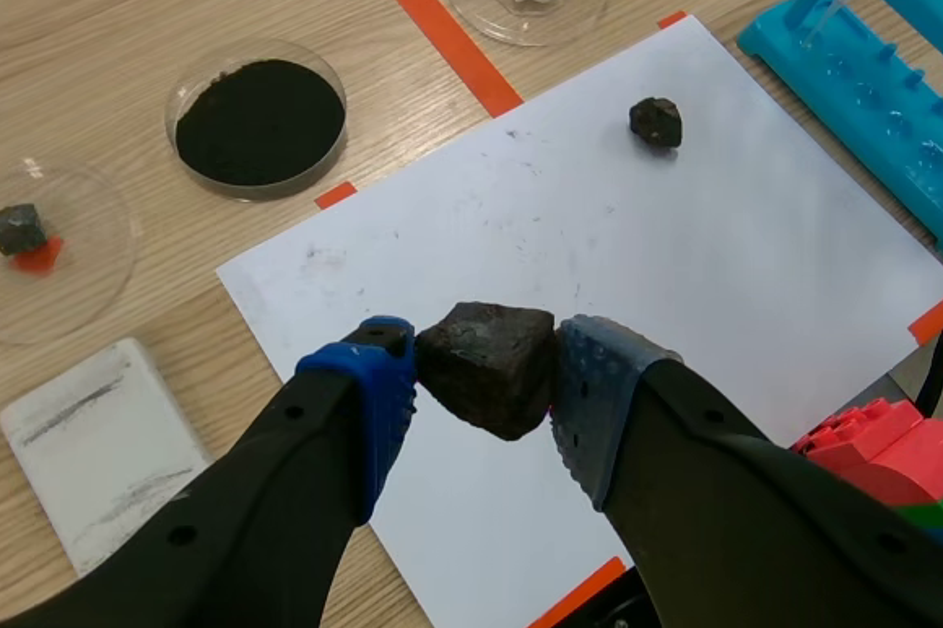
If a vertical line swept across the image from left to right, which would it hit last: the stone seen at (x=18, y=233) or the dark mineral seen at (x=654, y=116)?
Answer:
the dark mineral
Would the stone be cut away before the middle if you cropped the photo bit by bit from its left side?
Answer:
yes
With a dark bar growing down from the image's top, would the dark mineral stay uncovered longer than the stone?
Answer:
no
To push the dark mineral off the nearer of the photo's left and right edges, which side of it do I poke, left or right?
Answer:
left
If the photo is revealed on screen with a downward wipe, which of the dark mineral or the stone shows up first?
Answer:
the dark mineral
